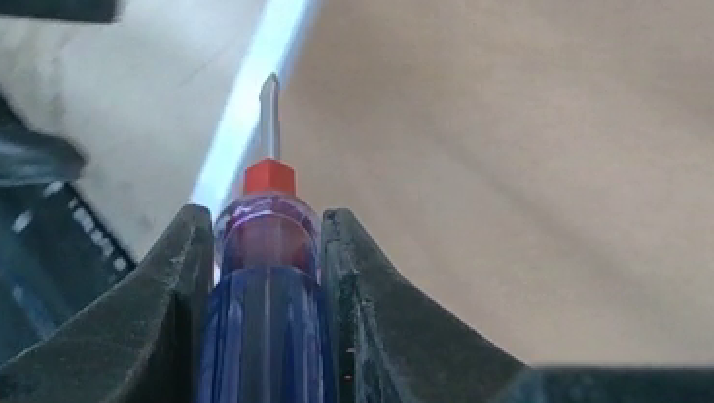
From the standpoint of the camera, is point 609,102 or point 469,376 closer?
point 469,376

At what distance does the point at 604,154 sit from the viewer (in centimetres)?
25.6

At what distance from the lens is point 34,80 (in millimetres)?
391

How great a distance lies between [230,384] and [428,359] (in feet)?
0.133

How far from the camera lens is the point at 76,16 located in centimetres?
21.8

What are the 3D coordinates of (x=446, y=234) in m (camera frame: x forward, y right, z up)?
(0.285, 0.029, -0.010)

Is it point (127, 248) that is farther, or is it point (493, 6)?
point (127, 248)

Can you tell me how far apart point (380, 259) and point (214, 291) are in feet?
0.096

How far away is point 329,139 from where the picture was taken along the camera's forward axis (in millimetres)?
303

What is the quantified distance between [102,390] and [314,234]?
0.078 meters

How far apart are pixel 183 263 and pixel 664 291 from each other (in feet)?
0.595

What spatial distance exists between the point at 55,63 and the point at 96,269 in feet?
0.322

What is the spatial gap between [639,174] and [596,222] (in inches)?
0.77

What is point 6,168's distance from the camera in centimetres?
19.6

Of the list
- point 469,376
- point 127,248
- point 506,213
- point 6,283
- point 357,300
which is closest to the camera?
point 469,376

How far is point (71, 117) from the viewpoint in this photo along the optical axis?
1.251ft

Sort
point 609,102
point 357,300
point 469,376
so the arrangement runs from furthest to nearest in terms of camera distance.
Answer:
point 609,102 → point 357,300 → point 469,376

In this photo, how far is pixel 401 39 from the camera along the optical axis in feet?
0.929

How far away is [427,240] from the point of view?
11.41 inches

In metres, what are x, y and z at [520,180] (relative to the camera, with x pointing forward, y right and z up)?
(0.270, 0.050, 0.007)

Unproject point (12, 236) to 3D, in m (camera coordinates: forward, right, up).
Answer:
(0.408, -0.171, -0.018)

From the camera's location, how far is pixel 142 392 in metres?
0.073
